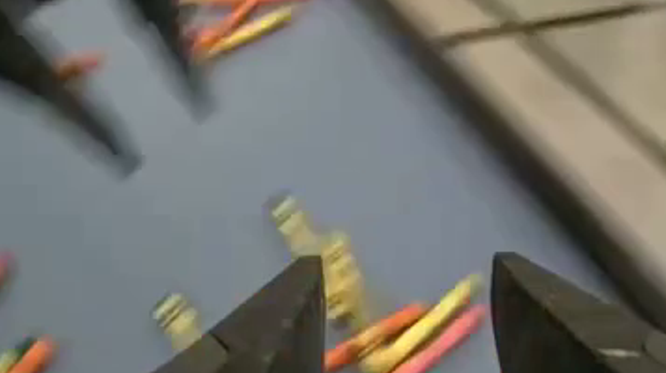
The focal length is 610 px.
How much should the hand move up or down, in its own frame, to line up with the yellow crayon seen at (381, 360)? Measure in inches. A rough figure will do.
down by 4 inches
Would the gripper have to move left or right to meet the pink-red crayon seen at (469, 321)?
right
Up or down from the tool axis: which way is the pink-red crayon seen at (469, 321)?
down
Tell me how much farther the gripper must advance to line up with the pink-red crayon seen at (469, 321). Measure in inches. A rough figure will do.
6 inches
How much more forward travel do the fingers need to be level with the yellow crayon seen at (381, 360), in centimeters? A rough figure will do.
14 centimeters
